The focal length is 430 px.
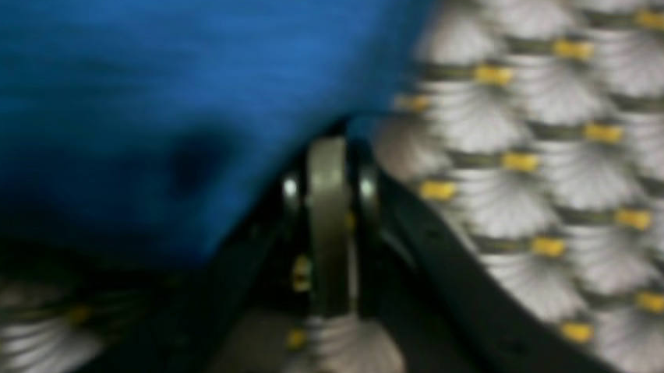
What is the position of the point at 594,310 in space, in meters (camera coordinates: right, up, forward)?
(0.081, -0.038, 0.128)

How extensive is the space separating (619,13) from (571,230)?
6.8 cm

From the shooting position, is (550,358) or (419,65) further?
(419,65)

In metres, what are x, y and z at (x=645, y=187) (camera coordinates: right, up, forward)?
(0.097, 0.000, 0.129)

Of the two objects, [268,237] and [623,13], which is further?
[623,13]

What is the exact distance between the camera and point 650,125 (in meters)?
0.129

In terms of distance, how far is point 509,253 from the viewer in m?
0.127

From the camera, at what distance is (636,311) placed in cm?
12.8

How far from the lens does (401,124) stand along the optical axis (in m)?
0.125

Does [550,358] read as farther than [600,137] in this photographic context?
No

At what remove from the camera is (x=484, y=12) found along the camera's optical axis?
5.01 inches

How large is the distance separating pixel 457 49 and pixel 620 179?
0.064 meters

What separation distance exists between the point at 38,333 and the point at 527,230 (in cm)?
14.6

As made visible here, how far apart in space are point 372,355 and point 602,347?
72 millimetres

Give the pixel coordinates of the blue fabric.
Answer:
(81,62)

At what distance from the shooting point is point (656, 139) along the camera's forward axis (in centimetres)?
12.9

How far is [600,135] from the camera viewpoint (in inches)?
5.06

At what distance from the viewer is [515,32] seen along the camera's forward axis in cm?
12.8
